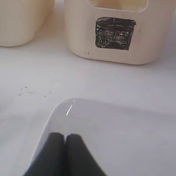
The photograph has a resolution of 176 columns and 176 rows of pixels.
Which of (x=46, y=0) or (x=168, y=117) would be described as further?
(x=46, y=0)

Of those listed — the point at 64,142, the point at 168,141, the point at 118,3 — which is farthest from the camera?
the point at 118,3

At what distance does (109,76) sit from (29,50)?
6.04 inches

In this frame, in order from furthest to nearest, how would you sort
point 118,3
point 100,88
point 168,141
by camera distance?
point 118,3 > point 100,88 > point 168,141

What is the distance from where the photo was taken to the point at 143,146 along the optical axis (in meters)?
0.344

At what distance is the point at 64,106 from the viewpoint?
0.383 metres

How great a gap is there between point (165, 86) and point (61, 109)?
0.163 meters

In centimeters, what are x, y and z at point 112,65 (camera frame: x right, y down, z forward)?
(4.0, -3.7, 47.8)

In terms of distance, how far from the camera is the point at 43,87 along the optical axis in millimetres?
420

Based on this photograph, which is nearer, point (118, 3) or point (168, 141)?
point (168, 141)

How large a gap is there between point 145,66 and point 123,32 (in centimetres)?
7.7

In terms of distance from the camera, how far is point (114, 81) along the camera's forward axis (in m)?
0.443

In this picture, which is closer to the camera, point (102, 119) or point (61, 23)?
point (102, 119)

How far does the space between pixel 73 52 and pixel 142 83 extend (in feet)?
0.426

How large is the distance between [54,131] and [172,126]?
14.6 centimetres

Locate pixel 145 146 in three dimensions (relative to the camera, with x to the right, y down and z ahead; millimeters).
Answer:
(65, 67, 345)

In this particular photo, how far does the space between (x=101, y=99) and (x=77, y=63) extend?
0.094 m

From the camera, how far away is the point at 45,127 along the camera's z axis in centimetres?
34.9

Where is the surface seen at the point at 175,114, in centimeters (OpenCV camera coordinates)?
(11.2, 3.4, 38.6)

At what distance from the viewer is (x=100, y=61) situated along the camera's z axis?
487 millimetres

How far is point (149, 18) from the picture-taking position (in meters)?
0.416

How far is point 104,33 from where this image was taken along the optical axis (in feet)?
1.456

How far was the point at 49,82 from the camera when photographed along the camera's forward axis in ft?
1.420
